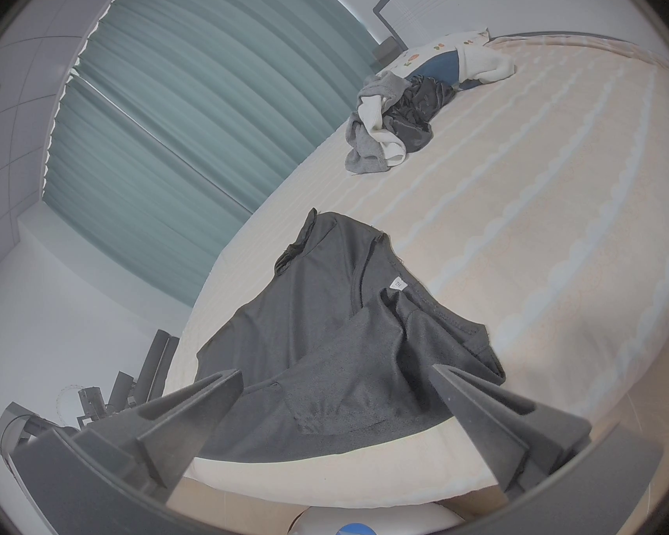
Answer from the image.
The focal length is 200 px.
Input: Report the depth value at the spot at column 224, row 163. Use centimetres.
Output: 137.7 centimeters
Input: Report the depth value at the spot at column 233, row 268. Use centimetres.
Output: 83.5 centimeters
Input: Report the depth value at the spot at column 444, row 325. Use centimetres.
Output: 15.2 centimeters
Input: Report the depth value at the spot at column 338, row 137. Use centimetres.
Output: 92.2 centimeters
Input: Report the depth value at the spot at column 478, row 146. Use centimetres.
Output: 22.6 centimeters
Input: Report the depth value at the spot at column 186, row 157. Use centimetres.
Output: 127.4 centimeters
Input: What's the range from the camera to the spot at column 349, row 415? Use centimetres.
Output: 14.7 centimeters
